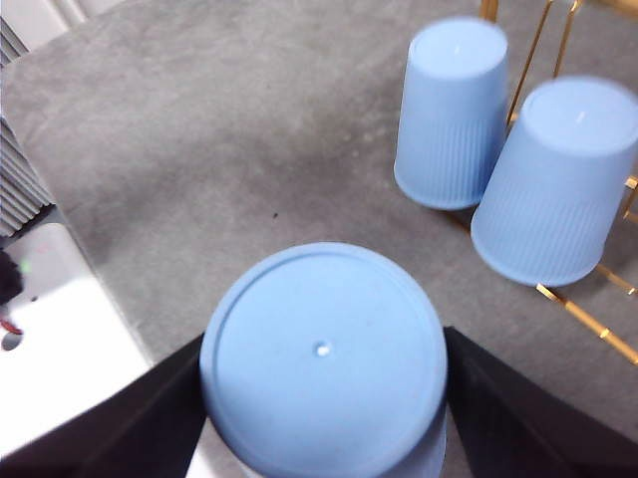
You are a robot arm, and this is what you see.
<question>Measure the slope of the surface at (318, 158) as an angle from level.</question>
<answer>0°</answer>
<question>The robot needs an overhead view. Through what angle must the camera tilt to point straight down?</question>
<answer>34°</answer>
